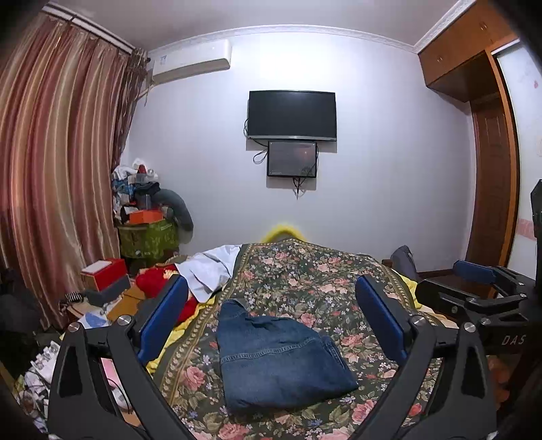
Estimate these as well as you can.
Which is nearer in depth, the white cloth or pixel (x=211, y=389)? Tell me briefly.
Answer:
Pixel (x=211, y=389) is the nearer one.
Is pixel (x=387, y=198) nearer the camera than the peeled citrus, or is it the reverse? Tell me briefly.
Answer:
I can't tell, because I don't see any peeled citrus.
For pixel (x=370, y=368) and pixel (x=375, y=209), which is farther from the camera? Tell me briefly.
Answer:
Pixel (x=375, y=209), by depth.
